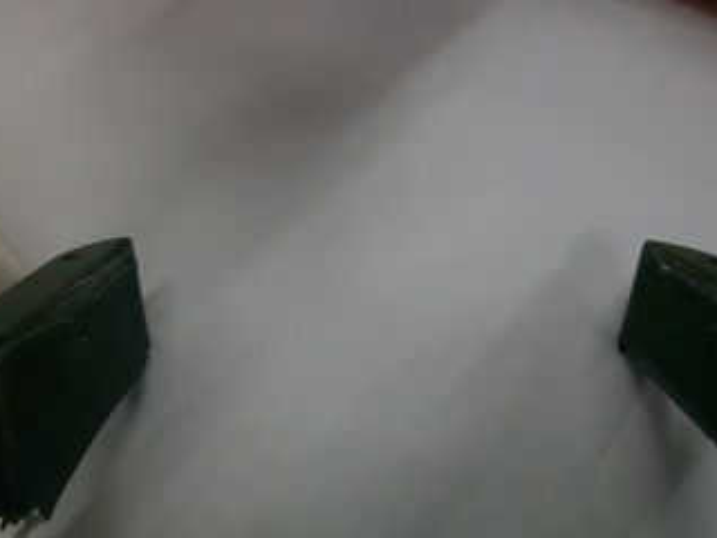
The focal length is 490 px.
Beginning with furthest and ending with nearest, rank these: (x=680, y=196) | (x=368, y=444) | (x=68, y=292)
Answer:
(x=680, y=196) → (x=368, y=444) → (x=68, y=292)

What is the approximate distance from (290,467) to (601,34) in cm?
13.5

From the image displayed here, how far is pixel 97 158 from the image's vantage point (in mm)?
111

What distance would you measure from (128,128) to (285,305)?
59 mm

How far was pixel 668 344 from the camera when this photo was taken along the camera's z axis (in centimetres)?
7.6

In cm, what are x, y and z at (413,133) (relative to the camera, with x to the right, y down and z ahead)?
(1.3, -3.3, 11.7)

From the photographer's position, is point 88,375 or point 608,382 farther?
point 608,382

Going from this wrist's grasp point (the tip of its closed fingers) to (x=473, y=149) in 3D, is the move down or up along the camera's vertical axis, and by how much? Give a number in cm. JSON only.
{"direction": "up", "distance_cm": 2.4}

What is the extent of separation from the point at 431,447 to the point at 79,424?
5.8 cm

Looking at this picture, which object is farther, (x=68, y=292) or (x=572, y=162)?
(x=572, y=162)

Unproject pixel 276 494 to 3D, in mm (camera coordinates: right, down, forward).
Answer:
(-15, 40, 86)

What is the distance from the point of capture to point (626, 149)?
0.118m

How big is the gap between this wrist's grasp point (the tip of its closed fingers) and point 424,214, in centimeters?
1.4

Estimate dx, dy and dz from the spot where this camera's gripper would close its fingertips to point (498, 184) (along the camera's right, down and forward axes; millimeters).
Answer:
(29, -15, 5)

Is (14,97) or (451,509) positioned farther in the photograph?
(14,97)

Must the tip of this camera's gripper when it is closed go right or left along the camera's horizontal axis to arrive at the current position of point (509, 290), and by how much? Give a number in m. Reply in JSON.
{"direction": "right", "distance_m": 0.028}

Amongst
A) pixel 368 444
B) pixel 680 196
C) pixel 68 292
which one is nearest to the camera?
pixel 68 292

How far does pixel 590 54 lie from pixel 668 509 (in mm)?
109

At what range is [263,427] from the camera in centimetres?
9.0

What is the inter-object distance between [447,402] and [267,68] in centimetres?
9.2

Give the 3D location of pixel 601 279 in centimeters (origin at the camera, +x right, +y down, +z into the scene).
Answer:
(5.2, 0.2, 10.4)

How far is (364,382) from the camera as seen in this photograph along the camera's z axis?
9.4 centimetres

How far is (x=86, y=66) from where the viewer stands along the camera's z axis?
4.80 inches

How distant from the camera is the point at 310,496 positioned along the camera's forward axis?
3.37 inches

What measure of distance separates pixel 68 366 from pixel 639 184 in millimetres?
120

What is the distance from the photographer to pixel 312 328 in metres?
0.098

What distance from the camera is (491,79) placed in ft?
0.410
